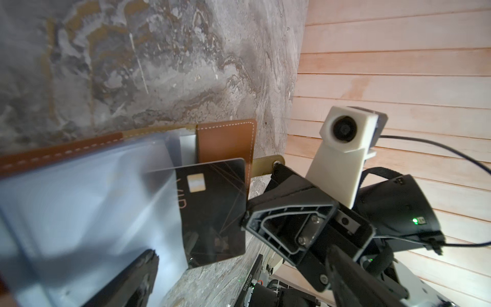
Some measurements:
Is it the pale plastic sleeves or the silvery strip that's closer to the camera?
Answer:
pale plastic sleeves
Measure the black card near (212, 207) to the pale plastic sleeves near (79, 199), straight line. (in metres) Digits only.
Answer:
0.064
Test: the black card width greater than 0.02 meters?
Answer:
yes
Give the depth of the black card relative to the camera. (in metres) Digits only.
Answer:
0.110
